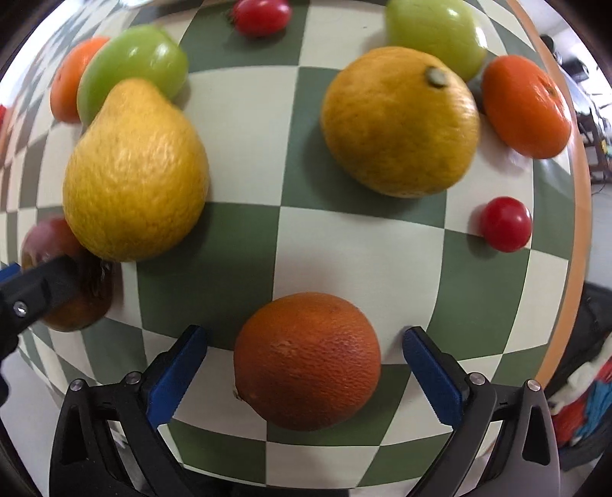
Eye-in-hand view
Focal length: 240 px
Query: For this image, determine the depth of pixel 106,293. Round it. Reply in plain English.
Result: The picture puts pixel 106,293 at a depth of 11 centimeters.
Query: What's the depth to pixel 226,220? Round it. Reply in plain English.
Result: From the lens, pixel 226,220 is about 10 centimeters away.
Query: How far is it from pixel 226,332 over to the cherry tomato at 505,224? Round it. Reply in plain English.
Result: The distance separating pixel 226,332 and the cherry tomato at 505,224 is roughly 15 centimeters.
Query: what is distance of the cherry tomato at 505,224 to the camera
Round it. Reply in plain English.
Result: The depth of the cherry tomato at 505,224 is 8 centimeters.
Query: Is pixel 249,63 more distant from the camera than 4.2 centimeters?
Result: Yes.
Query: the depth at pixel 181,442? Round it. Reply in plain English.
Result: In this image, the depth of pixel 181,442 is roughly 13 centimeters.
